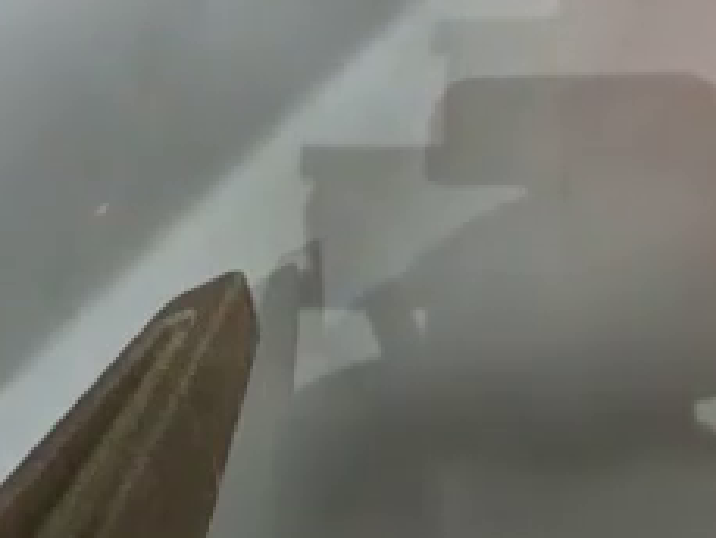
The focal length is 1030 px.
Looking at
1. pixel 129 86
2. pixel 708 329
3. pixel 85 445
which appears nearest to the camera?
pixel 85 445

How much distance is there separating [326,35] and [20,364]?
0.233ft

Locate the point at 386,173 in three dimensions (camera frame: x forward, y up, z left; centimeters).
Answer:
(16.2, 1.5, -0.5)

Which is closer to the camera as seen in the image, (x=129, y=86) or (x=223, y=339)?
(x=223, y=339)

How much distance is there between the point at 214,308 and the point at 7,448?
0.07 m

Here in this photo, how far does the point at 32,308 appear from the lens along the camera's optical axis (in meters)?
0.18

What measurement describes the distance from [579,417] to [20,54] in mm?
116

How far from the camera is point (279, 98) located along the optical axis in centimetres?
17.3

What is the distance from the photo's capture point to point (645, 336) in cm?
14.0

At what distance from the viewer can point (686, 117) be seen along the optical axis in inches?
5.85

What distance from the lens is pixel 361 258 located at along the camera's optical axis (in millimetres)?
159

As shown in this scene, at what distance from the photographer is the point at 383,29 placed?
0.17 meters

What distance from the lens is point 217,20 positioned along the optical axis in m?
0.18

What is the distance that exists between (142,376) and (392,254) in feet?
0.18

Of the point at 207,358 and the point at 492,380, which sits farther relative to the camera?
the point at 492,380

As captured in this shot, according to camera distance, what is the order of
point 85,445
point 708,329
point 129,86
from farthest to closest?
1. point 129,86
2. point 708,329
3. point 85,445

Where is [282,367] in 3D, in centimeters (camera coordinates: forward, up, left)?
(15.8, -1.5, 1.1)

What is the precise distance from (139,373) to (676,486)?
0.07 metres

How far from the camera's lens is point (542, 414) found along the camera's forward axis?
0.14 meters

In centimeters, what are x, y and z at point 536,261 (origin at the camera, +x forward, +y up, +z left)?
(14.9, 0.1, -2.6)

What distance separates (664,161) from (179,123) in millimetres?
79

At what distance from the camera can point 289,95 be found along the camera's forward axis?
17.2 centimetres

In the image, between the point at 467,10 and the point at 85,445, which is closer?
the point at 85,445
